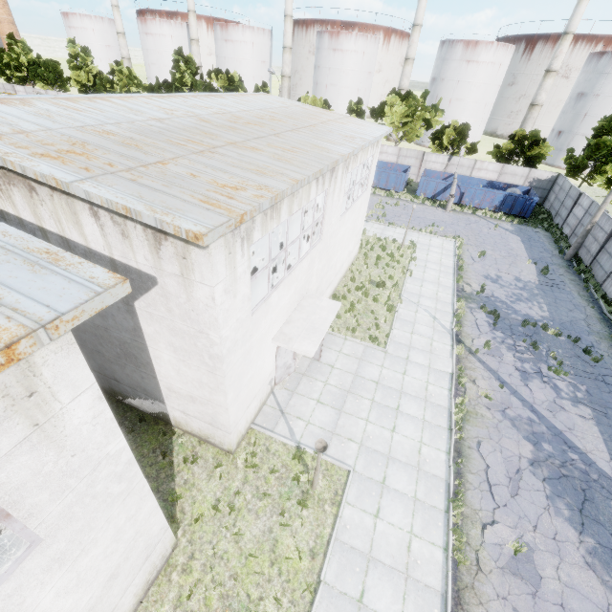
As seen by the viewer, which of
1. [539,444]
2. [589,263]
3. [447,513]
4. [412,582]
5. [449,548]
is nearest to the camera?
[412,582]

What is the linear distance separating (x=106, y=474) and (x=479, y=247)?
92.4 ft

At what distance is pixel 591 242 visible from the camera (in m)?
24.3

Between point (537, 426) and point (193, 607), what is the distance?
42.5 feet

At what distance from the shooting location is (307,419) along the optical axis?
11.4 m

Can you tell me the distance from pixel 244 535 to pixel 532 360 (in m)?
14.8

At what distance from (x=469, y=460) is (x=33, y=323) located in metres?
12.5

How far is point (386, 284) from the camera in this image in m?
19.5

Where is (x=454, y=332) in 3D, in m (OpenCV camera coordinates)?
(7.78, 1.38, 16.02)

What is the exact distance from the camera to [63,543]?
443 centimetres

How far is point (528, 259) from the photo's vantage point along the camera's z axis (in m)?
23.7

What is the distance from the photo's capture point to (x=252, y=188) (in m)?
6.52

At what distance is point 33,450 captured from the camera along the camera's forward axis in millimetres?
3582

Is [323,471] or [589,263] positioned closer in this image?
[323,471]

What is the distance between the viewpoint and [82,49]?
169 feet

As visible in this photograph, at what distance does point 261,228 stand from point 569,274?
2593 centimetres

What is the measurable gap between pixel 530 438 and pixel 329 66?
243 feet

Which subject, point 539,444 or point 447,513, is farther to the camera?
point 539,444

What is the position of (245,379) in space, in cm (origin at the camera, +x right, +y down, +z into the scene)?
(-181, 218, 912)

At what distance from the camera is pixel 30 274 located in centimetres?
336

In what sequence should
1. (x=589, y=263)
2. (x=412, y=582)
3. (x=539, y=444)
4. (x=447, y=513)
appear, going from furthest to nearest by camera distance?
(x=589, y=263), (x=539, y=444), (x=447, y=513), (x=412, y=582)

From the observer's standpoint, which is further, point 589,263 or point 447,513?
point 589,263

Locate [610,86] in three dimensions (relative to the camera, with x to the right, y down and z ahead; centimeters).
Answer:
(4958, -3572, 4981)
